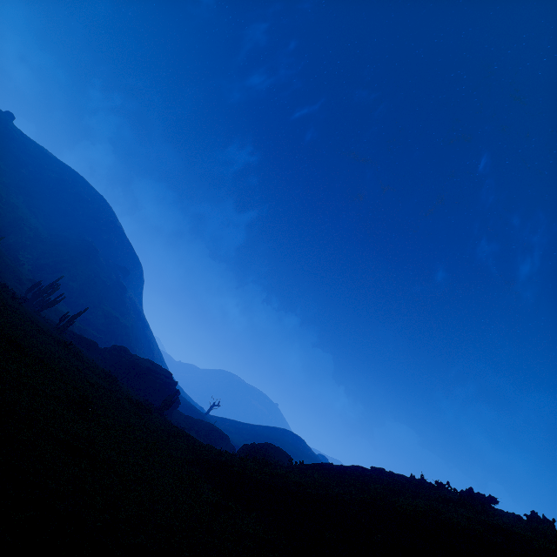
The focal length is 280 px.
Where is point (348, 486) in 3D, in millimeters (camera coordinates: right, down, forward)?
(2903, 8600, 11539)

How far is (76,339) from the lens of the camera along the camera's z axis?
38.5m

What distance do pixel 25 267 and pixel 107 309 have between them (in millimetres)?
19791

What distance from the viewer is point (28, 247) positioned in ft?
220

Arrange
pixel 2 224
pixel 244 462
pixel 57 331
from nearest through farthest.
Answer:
pixel 244 462 → pixel 57 331 → pixel 2 224

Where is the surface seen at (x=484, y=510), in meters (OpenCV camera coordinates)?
(7.70, 8.67, 10.41)

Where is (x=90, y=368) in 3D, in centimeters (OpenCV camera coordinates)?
(-1271, 610, 1888)

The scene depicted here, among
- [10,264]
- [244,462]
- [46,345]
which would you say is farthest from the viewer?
[10,264]

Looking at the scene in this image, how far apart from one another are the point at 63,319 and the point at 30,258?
47822 millimetres

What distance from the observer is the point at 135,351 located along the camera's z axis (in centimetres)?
7769

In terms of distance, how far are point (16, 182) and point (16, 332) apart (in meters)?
98.1

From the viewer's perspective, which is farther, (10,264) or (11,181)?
(11,181)

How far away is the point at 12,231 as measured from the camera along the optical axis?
213ft

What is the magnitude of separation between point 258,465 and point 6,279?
55.2m

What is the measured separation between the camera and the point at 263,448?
2819cm

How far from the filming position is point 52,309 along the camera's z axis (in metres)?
52.4

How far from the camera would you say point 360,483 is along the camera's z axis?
11898 millimetres

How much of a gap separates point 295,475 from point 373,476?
4504 millimetres

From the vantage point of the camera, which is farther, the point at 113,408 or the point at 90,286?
the point at 90,286

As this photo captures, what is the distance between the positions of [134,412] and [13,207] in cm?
8618

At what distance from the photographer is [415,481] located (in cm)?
1345

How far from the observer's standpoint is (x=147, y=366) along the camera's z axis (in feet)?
139

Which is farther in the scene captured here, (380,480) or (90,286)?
(90,286)
